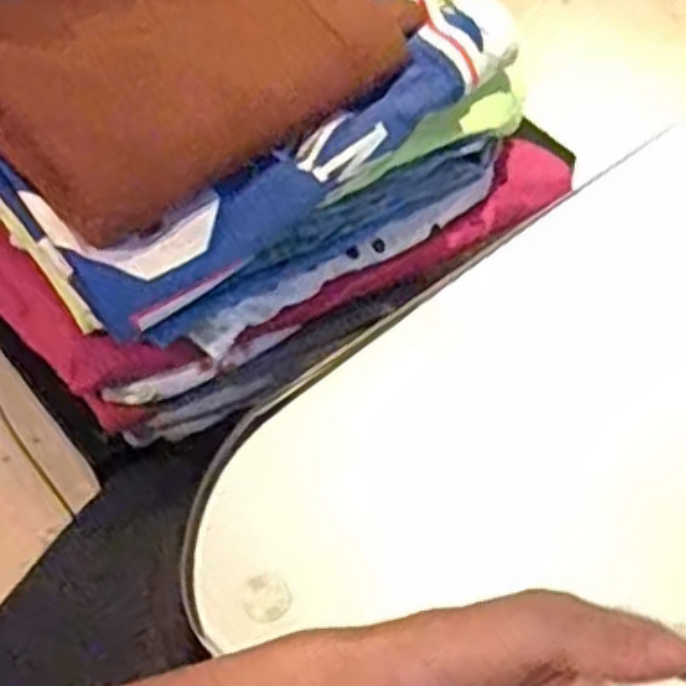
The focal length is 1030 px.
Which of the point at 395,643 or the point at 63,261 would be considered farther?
the point at 63,261

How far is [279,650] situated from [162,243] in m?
0.221

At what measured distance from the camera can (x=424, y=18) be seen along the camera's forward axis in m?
0.588

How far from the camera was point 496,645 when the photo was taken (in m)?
0.375

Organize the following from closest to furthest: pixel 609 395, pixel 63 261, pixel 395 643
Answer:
pixel 395 643 → pixel 63 261 → pixel 609 395

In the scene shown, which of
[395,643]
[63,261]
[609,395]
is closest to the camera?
[395,643]

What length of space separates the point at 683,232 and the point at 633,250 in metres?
0.035

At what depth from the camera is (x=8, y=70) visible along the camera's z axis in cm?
52.8

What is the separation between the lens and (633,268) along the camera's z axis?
63.6 centimetres

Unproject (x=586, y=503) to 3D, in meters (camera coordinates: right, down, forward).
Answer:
(0.143, 0.095, 0.595)

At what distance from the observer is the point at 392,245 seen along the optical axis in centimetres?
61.6

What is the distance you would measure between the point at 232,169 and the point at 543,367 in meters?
0.218

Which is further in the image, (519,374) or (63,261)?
(519,374)

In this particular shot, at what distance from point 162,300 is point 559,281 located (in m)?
0.253

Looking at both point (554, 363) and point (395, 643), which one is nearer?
point (395, 643)

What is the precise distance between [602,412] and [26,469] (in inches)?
31.91

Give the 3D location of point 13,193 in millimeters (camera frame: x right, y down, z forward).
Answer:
(-166, -74, 528)

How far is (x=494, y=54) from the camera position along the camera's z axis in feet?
1.999

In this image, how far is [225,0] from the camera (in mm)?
558

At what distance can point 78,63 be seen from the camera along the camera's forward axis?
53.5 centimetres

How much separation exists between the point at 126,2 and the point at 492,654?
388mm

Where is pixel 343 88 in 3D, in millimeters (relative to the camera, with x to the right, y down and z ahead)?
(1, -129, 547)

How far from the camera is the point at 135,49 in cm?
54.4
